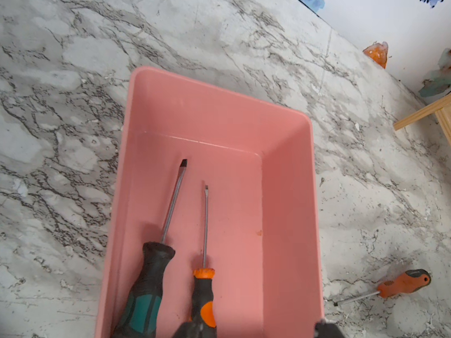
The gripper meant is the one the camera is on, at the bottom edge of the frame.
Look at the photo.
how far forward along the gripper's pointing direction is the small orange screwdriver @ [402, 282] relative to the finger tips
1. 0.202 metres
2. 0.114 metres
1
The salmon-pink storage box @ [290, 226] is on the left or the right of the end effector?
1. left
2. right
2
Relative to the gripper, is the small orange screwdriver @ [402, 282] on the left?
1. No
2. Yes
1
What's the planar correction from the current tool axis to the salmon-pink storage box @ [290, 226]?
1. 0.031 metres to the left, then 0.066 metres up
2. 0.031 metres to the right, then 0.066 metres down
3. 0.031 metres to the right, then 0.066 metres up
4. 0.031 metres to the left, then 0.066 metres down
2
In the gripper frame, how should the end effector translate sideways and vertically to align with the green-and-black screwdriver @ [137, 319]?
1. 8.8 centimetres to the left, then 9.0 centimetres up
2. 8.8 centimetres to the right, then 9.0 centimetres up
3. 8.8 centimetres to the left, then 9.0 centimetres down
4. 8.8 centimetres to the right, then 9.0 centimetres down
3
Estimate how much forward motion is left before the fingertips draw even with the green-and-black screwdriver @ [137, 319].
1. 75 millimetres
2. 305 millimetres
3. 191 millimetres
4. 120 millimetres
1
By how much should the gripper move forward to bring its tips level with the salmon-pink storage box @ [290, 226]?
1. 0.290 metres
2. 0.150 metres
2
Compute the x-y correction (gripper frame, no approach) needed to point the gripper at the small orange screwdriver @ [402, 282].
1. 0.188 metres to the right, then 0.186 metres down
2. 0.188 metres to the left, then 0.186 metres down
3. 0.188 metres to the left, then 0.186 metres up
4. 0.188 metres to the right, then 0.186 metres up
1
